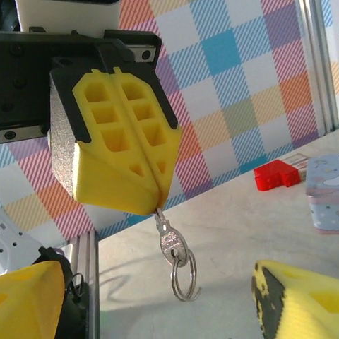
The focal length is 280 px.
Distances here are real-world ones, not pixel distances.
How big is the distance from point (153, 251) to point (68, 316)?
0.665 ft

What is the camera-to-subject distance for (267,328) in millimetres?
85

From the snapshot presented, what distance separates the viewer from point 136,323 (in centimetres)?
41.7

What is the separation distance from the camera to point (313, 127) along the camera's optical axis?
2.717 ft

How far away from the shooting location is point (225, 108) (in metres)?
0.743

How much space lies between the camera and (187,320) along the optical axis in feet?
1.286

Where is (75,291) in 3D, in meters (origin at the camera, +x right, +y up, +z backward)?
(-0.178, -0.231, -0.514)

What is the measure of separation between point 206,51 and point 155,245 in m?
0.480

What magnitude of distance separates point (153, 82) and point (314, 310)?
0.364ft

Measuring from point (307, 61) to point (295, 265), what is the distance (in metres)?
0.582

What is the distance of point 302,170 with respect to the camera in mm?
600

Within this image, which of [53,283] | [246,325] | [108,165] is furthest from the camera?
[246,325]

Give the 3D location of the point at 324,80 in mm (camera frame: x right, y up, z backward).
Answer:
(416, 239, -768)

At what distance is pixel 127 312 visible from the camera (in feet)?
1.453

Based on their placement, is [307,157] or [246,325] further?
[307,157]

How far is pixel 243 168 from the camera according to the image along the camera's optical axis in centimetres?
80.8

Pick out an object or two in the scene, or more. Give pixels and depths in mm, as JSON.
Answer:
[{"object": "key", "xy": [168, 240], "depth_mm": 113}, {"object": "red block", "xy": [276, 175], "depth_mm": 604}]

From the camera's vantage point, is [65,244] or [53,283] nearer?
[53,283]
